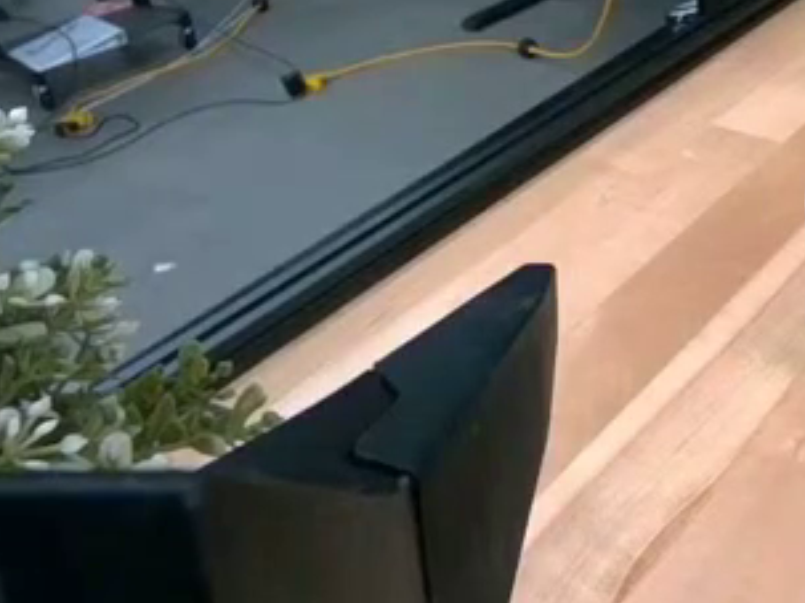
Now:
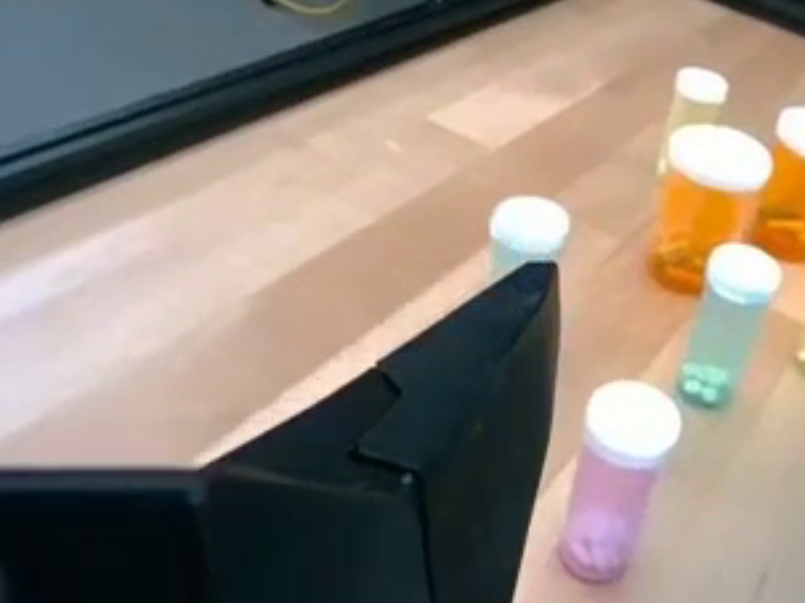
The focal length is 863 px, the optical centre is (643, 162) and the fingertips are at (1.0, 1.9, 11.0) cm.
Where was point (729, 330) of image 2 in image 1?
out of view
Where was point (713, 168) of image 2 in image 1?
out of view
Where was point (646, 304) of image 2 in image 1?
out of view
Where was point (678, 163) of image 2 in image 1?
out of view
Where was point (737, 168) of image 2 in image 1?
out of view
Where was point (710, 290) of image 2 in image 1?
out of view
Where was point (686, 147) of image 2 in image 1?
out of view
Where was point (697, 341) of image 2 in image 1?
out of view
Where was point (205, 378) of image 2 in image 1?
[579, 379]
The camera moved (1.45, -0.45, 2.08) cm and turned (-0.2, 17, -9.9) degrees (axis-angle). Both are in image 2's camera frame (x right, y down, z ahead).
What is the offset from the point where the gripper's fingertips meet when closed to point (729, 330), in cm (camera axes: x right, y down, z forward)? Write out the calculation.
Same point in image 1: out of view, so can't triangulate
Estimated depth ≈ 30.7 cm
Right of the camera = (x − centre x) × depth / focal length = (729 − 643) × 30.7 / 863 = 3.1 cm
Down from the camera = (y − centre y) × depth / focal length = (330 − 162) × 30.7 / 863 = 6.0 cm
From the fingertips = (right, down, depth) − fingertips = (3.1, 6.0, 30.7) − (1.0, 1.9, 11.0) = (2.1, 4.1, 19.7) cm
Between the fingers? no
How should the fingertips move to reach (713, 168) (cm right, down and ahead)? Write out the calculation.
Same point in image 1: out of view, so can't triangulate
Estimated depth ≈ 35.8 cm
Right of the camera = (x − centre x) × depth / focal length = (713 − 643) × 35.8 / 863 = 2.9 cm
Down from the camera = (y − centre y) × depth / focal length = (168 − 162) × 35.8 / 863 = 0.2 cm
From the fingertips = (right, down, depth) − fingertips = (2.9, 0.2, 35.8) − (1.0, 1.9, 11.0) = (1.9, -1.7, 24.8) cm
Between the fingers? no
